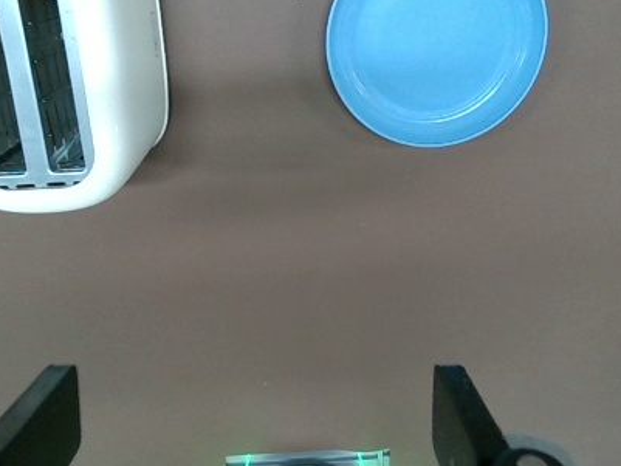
In the wrist view, how should the gripper be shifted to sit in line with the blue plate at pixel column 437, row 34? Give it in cm.

13.9 right and 13.4 up

how far do I still have to push forward to be even with the blue plate
Give it in cm. Number only.

40.0

